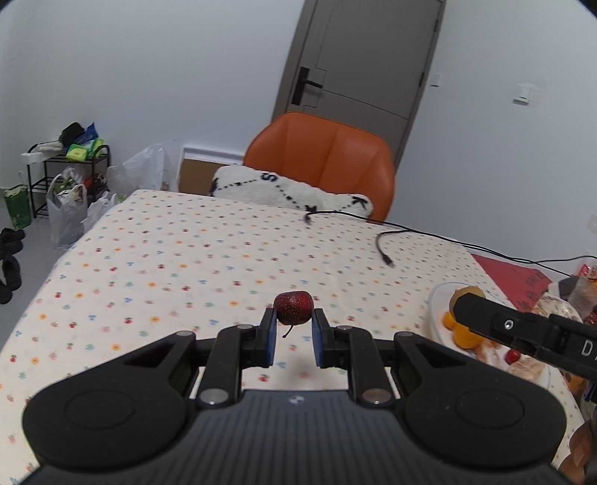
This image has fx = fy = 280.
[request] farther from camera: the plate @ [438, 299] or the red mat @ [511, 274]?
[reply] the red mat
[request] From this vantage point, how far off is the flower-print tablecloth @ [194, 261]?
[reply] 0.306 m
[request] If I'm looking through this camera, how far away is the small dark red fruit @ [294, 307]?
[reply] 0.149 m
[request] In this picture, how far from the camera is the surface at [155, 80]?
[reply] 1.234 m
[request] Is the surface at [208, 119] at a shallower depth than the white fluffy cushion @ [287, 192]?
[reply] no
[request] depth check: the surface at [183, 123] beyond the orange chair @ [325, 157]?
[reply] yes
